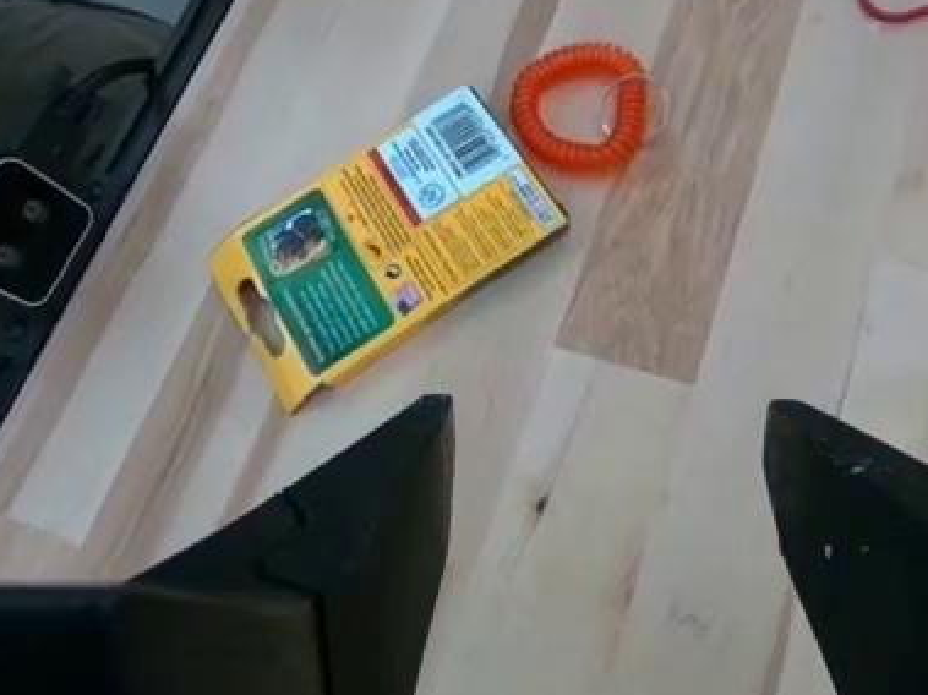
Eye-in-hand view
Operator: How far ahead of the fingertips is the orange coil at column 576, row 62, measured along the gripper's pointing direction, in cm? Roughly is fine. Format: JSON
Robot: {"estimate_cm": 21}
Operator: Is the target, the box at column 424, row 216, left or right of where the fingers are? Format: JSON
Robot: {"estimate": "left"}
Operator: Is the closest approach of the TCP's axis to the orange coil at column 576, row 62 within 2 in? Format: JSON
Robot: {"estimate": true}
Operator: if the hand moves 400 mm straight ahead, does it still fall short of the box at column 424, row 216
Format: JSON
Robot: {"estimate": false}
